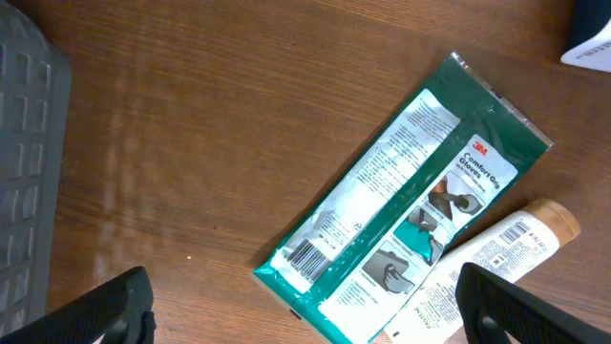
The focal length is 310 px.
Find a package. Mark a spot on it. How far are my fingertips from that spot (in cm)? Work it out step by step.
Where the fingertips would meet: pixel (303, 282), depth ≈ 9.5 cm
Package: pixel (456, 146), depth ≈ 31.9 cm
Ahead = object depth − fingertip depth = 31.9 − 9.5 = 22.4 cm
Right of the fingertips ≈ 15.6 cm
Down from the fingertips ≈ -6.0 cm
Distance = √(ahead² + right² + down²) = √(22.4² + 15.6² + (-6.0)²) = 27.9 cm
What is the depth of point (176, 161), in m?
0.321
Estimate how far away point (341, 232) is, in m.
0.319
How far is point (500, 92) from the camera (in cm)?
33.3
